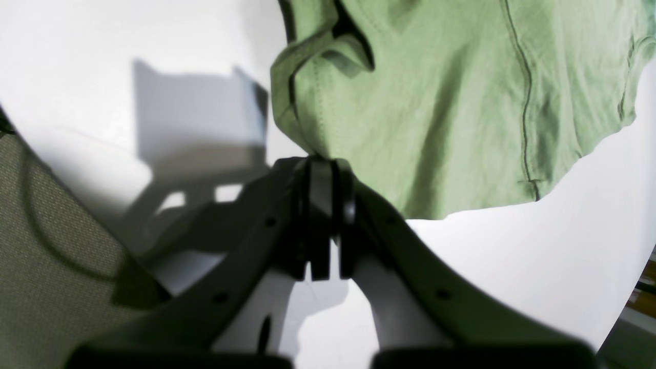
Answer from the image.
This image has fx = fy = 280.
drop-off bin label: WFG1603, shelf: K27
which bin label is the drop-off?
WFG1603
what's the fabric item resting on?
It's lying on a flat white surface.
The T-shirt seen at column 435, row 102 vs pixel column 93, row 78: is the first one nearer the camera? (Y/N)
N
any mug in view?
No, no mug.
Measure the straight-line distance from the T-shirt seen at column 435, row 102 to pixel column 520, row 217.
Approximately 14.8cm
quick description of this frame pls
A black gripper is at a piece of light green cloth with visible seams on a white surface, with a brownish textured area at the lower left.
